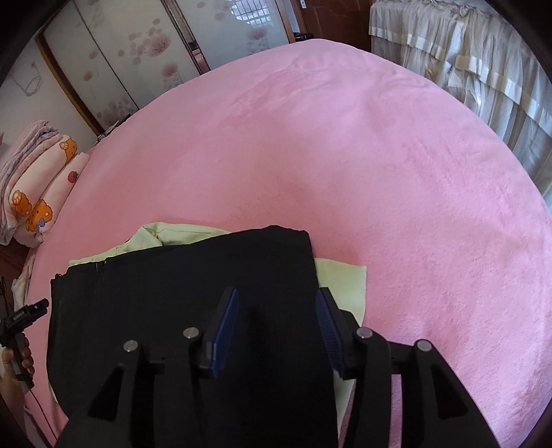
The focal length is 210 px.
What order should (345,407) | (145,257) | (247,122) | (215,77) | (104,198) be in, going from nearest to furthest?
(345,407) → (145,257) → (247,122) → (104,198) → (215,77)

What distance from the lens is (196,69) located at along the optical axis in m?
1.264

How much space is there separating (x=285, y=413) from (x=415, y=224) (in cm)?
18.1

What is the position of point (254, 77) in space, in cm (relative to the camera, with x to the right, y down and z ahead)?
(-6.8, -49.0, 51.2)

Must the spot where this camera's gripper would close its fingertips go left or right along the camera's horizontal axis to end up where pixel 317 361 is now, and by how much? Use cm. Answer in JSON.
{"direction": "right", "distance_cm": 2.6}

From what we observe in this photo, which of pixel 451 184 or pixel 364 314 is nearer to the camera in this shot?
pixel 364 314

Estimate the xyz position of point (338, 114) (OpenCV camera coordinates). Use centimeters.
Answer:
(9.2, -18.1, 26.8)

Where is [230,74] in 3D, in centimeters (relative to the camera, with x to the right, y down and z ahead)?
(-18.1, -62.9, 63.0)

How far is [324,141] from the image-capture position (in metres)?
0.245

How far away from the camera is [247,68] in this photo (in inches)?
24.61

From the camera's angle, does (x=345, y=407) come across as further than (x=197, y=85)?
No

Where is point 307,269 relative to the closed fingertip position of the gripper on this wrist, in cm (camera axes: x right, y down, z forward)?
(2.2, -1.2, 2.8)

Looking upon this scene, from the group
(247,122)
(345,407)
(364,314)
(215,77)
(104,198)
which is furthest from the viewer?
(215,77)

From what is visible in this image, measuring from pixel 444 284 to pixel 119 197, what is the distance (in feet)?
1.805

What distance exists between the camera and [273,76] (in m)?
0.465

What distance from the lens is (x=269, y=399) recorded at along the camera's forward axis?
0.367ft

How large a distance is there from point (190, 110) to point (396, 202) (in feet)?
1.947

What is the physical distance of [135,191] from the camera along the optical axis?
0.344 m

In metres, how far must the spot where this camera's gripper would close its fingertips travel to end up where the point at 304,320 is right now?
0.031

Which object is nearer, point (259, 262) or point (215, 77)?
point (259, 262)

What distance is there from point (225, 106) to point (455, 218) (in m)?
0.494

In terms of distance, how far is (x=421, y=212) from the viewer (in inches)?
6.28

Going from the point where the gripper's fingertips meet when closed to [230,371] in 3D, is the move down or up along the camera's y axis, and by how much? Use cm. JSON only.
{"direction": "down", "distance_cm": 6.1}

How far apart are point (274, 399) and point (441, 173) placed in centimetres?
25.9

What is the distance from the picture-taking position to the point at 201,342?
0.242ft

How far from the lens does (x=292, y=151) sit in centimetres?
25.1

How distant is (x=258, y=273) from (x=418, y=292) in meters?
0.127
